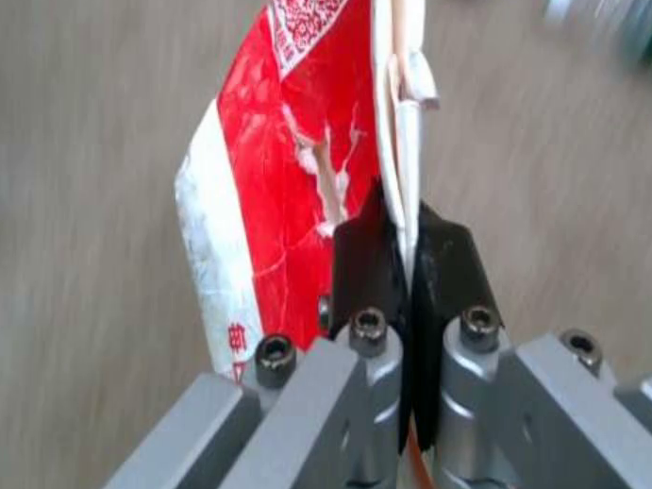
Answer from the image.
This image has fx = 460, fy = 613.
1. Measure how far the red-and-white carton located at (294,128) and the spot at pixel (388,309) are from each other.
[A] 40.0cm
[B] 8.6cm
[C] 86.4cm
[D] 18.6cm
B
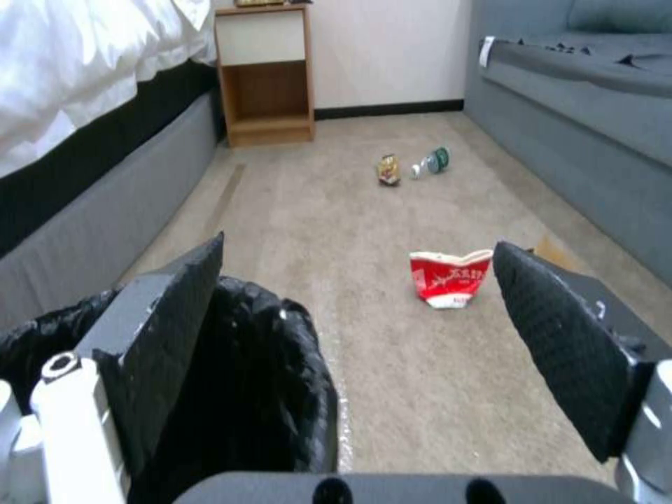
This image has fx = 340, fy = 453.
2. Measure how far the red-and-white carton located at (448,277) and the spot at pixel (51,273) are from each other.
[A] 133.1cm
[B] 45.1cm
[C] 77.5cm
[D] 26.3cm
C
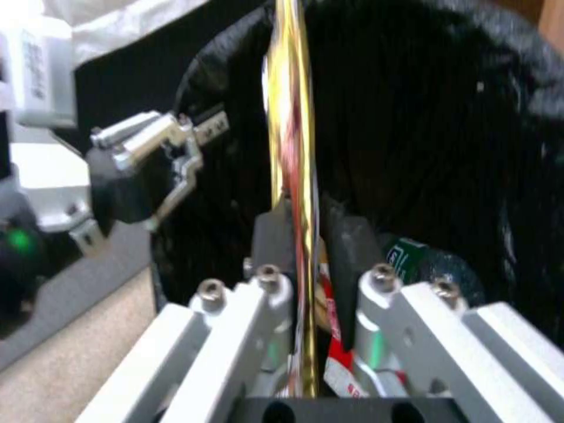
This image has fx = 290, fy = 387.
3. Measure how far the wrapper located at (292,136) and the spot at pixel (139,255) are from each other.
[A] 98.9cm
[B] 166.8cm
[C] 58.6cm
C
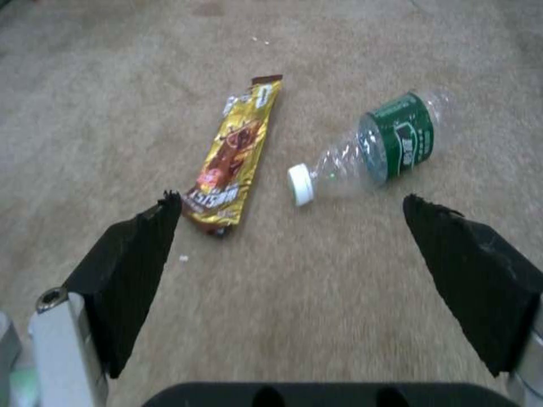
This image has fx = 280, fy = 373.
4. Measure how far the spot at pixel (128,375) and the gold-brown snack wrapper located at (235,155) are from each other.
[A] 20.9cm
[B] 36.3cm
A
